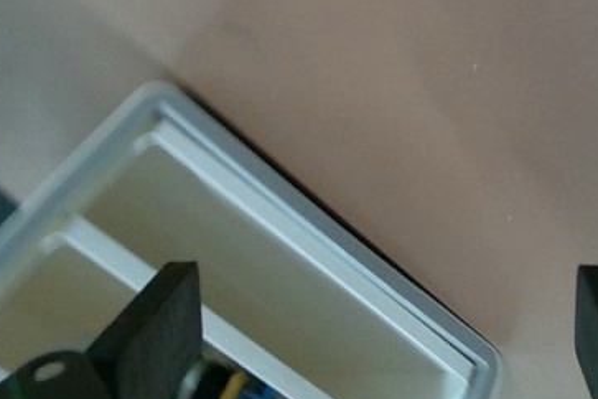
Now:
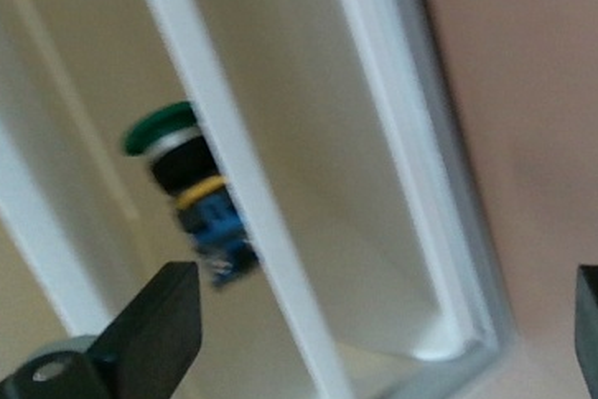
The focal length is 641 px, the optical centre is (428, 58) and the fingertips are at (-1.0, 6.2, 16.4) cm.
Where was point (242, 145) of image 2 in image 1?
[242, 338]
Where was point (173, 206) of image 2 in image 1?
out of view
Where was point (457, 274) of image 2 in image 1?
[429, 335]
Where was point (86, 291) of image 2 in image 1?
out of view
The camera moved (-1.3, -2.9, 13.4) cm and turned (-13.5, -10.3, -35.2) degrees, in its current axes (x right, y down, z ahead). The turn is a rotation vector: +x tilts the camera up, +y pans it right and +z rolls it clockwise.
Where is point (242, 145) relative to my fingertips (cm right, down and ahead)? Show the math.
In image 1: (242, 338)
Lens distortion: small
Corrected for the turn = (242, 338) rotated by (13.5, 10.3, 35.2) degrees = (291, 64)
Shift in y = 64 - 145 = -81 px
Pixels from centre = 64 - 58 = 6 px
Depth = (focal length * move down - pixels from centre * move ahead) / shift = (641 * (-2.9) - 6 * 13.4) / (-81) = (-1858.9 - 80.4) / (-81) = -1939.3 / (-81) = 23.9 cm
Right of the camera = (x - centre x) * depth / focal length = (242 - 428) * 23.9 / 641 = -6.9 cm
Down from the camera = (y - centre y) * depth / focal length = (145 - 58) * 23.9 / 641 = 3.2 cm
Offset = (right, down, depth) - fingertips = (-6.9, 3.2, 23.9) - (-1.0, 6.2, 16.4) = (-5.9, -3.0, 7.5) cm
If I closed now, would that point be between the fingertips? no
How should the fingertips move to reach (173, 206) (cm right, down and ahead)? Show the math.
In image 1: out of view, so can't triangulate
Depth: about 26.3 cm
Right of the camera = (x - centre x) * depth / focal length = (173 - 428) * 26.3 / 641 = -10.5 cm
Down from the camera = (y - centre y) * depth / focal length = (206 - 58) * 26.3 / 641 = 6.1 cm
Offset = (right, down, depth) - fingertips = (-10.5, 6.1, 26.3) - (-1.0, 6.2, 16.4) = (-9.5, -0.1, 9.9) cm
If I closed now, would that point be between the fingertips? no
